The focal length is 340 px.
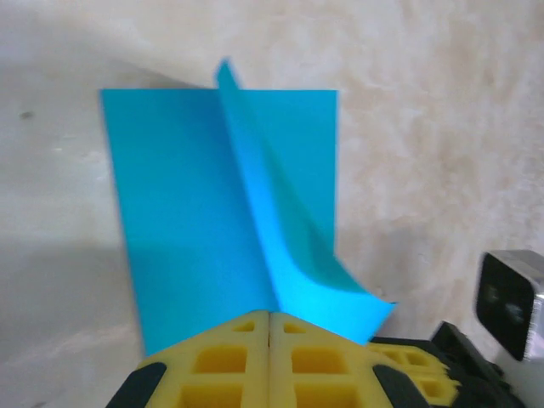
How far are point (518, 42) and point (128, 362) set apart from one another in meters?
0.368

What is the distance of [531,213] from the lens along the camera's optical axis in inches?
16.11

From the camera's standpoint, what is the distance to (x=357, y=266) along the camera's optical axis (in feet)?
0.617

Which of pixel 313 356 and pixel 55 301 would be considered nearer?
pixel 313 356

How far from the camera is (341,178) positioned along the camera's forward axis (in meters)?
0.166

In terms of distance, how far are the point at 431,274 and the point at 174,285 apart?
0.687 feet

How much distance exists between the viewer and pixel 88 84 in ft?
0.300

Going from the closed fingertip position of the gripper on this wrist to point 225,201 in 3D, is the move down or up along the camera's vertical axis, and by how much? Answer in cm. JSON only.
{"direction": "up", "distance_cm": 3.6}

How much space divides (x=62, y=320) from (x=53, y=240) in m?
0.025

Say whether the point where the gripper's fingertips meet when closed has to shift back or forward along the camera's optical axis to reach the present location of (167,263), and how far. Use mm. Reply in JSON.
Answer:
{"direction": "forward", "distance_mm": 21}

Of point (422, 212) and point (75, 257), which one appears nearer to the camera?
point (75, 257)

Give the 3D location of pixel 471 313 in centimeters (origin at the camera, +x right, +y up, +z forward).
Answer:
(20.4, -10.6, 32.9)

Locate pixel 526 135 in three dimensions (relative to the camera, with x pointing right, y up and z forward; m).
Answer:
(0.269, 0.074, 0.342)

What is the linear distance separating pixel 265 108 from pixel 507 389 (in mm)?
179

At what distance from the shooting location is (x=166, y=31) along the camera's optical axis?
102 millimetres

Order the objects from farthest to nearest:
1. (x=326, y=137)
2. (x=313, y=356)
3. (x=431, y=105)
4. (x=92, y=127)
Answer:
1. (x=431, y=105)
2. (x=326, y=137)
3. (x=92, y=127)
4. (x=313, y=356)

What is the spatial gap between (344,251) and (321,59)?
0.314 ft

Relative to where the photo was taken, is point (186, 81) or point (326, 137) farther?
point (326, 137)

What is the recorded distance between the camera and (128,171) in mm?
101

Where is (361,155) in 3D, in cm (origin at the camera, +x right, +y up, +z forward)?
(4.9, 2.7, 17.3)

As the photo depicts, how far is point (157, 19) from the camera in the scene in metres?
0.099

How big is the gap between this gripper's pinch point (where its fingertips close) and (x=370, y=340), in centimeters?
11.5

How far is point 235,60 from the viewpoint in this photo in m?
0.118

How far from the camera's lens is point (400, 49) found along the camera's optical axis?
179 millimetres

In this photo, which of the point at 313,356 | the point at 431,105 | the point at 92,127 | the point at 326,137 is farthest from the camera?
the point at 431,105

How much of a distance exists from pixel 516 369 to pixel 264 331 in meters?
0.158

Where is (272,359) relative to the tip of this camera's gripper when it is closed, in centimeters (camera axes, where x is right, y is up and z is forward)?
(0.0, 0.4, -2.7)
